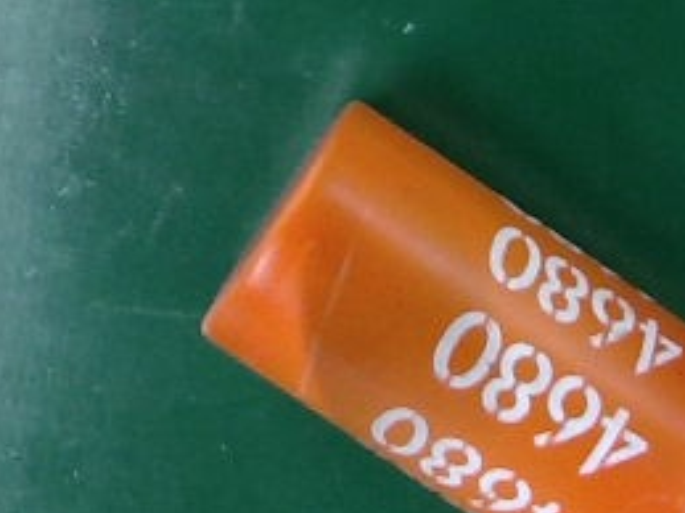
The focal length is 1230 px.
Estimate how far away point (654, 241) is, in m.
0.220
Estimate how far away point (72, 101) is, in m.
0.218
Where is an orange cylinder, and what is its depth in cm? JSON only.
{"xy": [408, 302], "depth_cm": 18.8}
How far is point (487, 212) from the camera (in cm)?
19.8
